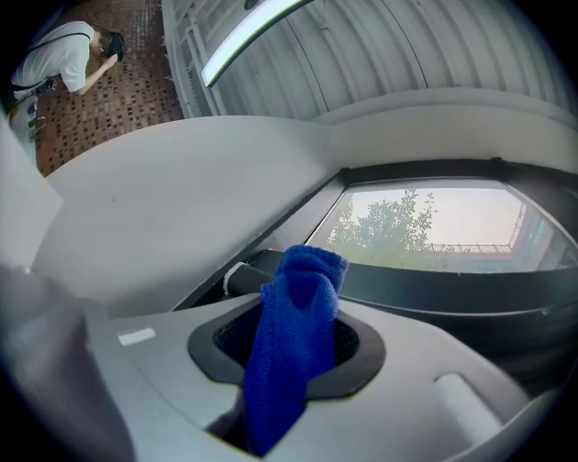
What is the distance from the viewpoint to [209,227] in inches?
8.98

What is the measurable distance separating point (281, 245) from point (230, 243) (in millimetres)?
114

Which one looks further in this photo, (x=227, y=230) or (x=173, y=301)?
(x=227, y=230)

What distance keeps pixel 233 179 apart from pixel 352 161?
2.532 feet

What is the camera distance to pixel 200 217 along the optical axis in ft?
0.70

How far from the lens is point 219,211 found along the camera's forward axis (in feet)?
0.79

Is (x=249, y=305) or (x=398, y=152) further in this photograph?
(x=398, y=152)

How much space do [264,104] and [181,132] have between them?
1.35m

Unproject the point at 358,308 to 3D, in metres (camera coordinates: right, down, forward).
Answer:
(0.044, 0.050, 0.077)

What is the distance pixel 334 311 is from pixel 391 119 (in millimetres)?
919

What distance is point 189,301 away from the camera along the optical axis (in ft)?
0.60

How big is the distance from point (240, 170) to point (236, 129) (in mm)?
97

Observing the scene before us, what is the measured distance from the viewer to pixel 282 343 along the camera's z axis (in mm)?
65

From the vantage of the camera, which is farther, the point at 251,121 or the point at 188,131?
the point at 251,121

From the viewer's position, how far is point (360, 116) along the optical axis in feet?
1.92

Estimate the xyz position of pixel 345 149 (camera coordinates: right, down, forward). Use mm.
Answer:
(342, -491, 732)

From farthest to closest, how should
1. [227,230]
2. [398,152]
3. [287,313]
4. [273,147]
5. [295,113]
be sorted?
1. [295,113]
2. [398,152]
3. [273,147]
4. [227,230]
5. [287,313]

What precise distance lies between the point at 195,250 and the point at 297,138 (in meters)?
0.46

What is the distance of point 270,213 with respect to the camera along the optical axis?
344 mm

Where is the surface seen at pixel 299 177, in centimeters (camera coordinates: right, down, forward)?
(3.5, -17.9, 44.3)

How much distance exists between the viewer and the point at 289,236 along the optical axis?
13.56 inches

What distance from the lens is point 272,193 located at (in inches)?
13.67

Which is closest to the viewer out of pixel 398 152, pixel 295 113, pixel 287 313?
pixel 287 313
